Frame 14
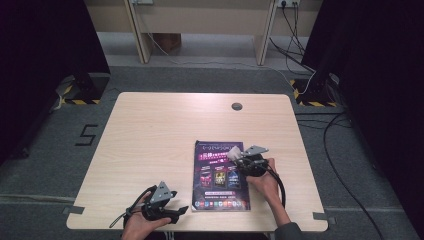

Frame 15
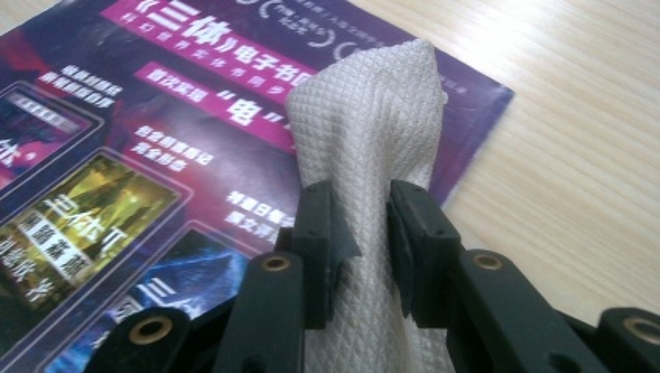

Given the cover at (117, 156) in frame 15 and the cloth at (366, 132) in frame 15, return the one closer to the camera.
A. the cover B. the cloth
B

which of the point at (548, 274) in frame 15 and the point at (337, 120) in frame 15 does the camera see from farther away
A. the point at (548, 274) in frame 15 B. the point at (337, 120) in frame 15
A

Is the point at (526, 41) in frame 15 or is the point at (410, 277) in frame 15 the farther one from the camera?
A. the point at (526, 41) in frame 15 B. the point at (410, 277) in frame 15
A

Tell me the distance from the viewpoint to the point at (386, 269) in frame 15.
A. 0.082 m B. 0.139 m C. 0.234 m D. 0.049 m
A

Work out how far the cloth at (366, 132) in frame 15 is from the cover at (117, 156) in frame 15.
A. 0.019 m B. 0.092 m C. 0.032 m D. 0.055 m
B

